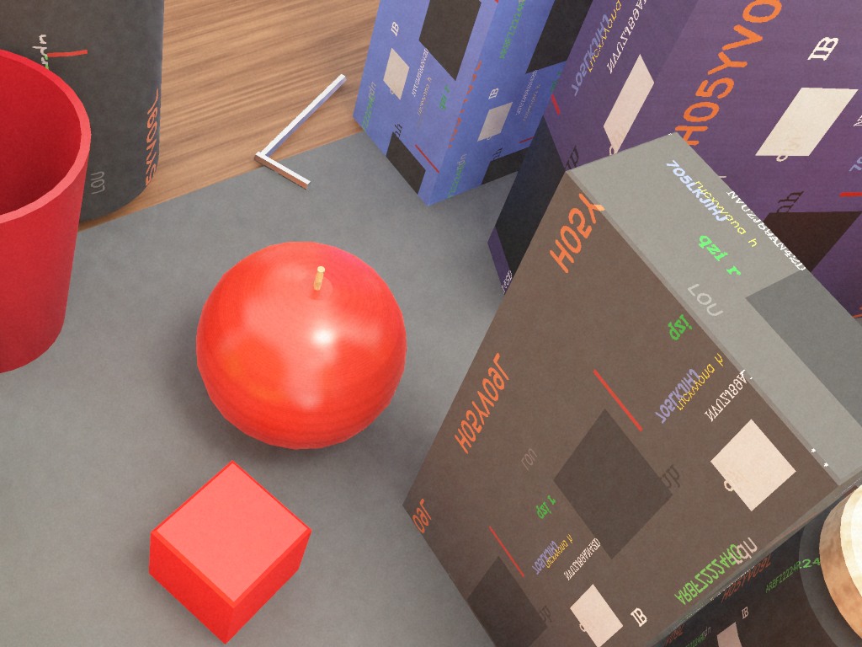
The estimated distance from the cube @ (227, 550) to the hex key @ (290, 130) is 9.2 inches.
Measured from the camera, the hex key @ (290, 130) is 19.3 inches away.
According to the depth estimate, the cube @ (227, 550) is 12.9 inches from the camera.
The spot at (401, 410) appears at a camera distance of 16.4 inches.
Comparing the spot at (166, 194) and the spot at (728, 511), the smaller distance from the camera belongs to the spot at (728, 511).
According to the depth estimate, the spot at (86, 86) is 14.6 inches from the camera.
